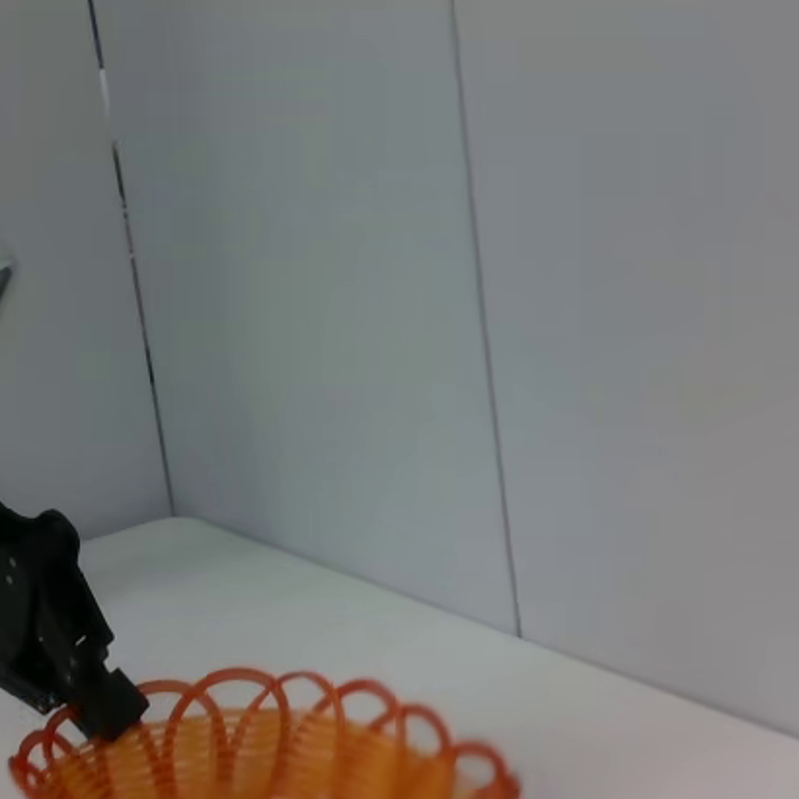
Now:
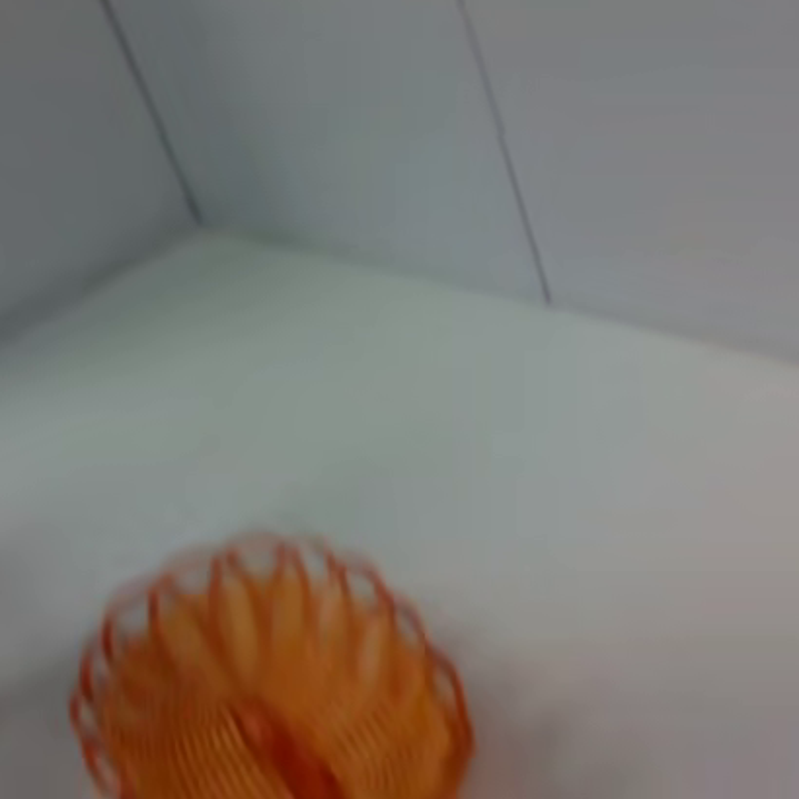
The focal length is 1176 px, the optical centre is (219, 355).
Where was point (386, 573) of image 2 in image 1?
out of view
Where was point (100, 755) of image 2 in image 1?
out of view
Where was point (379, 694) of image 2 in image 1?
out of view
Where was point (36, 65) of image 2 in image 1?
[59, 332]
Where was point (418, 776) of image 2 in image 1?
out of view
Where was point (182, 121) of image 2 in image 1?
[183, 414]
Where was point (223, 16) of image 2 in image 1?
[250, 317]
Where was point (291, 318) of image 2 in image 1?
[257, 611]
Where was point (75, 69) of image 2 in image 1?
[94, 344]
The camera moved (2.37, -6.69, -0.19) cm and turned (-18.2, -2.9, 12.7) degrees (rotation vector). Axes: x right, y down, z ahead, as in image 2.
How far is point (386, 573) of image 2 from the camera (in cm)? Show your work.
Match in image 1: out of view, so can't triangulate
Depth by eye ≈ 50.7 cm
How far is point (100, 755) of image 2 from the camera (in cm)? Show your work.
Match in image 1: out of view, so can't triangulate
Depth by eye ≈ 43.0 cm
